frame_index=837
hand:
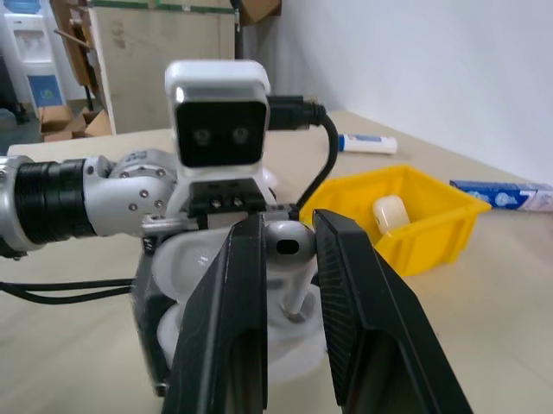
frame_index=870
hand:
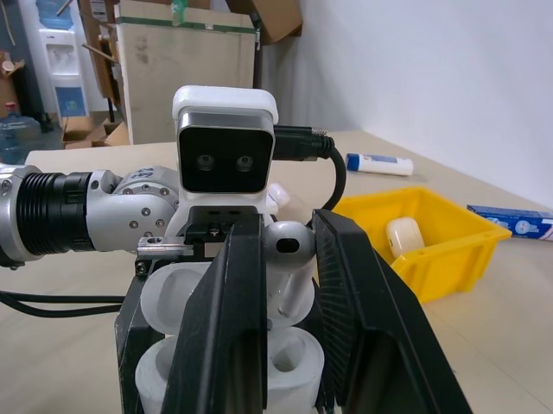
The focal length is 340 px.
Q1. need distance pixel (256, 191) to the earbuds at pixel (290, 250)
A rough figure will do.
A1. 8 centimetres

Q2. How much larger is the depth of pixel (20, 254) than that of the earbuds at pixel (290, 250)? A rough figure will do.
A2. 12 centimetres

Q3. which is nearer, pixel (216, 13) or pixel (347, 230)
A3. pixel (347, 230)

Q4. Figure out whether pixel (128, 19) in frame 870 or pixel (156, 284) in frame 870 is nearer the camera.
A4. pixel (156, 284) in frame 870

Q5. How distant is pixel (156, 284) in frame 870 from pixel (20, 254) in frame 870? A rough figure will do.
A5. 18 centimetres

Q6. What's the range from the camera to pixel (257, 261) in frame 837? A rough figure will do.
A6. 7 centimetres

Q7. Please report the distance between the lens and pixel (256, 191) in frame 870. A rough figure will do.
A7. 17 centimetres

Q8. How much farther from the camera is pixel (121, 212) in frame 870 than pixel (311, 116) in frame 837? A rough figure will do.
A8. 4 centimetres

